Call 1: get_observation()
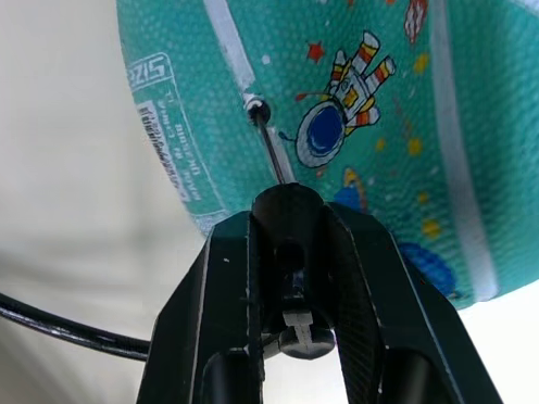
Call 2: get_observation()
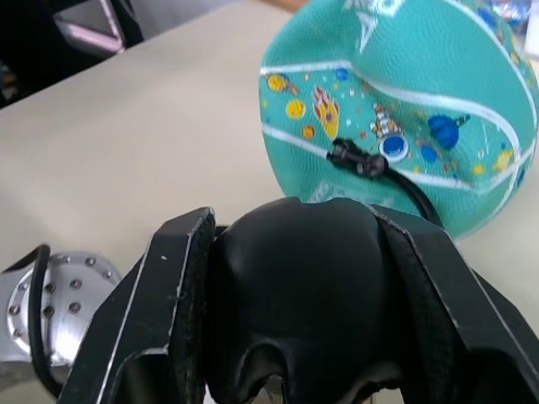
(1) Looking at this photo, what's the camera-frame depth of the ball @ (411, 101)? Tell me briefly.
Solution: From the lens, the ball @ (411, 101) is about 242mm away.
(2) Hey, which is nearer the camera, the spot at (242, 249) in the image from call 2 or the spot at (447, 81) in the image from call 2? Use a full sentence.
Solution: Between the spot at (447, 81) in the image from call 2 and the spot at (242, 249) in the image from call 2, the nearer to the camera turns out to be the spot at (242, 249) in the image from call 2.
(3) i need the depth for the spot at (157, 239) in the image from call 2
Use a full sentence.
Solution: Looking through the camera, the spot at (157, 239) in the image from call 2 is about 76mm away.
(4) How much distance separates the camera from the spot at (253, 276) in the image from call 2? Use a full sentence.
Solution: The distance between the lens and the spot at (253, 276) in the image from call 2 is 73mm.
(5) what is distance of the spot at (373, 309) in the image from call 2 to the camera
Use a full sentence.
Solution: In camera coordinates, the spot at (373, 309) in the image from call 2 has a depth of 70mm.
